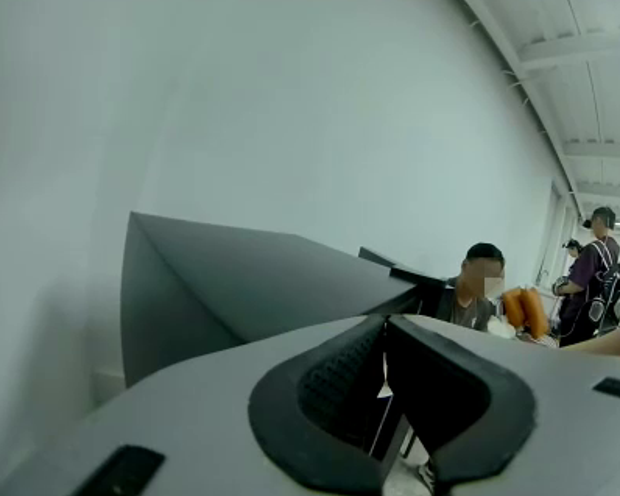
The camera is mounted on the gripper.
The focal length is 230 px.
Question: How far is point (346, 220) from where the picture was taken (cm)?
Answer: That's 103 cm.

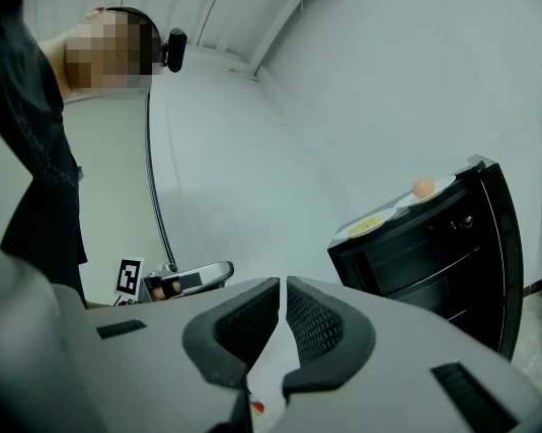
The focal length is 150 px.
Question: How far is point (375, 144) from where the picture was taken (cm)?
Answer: That's 74 cm.

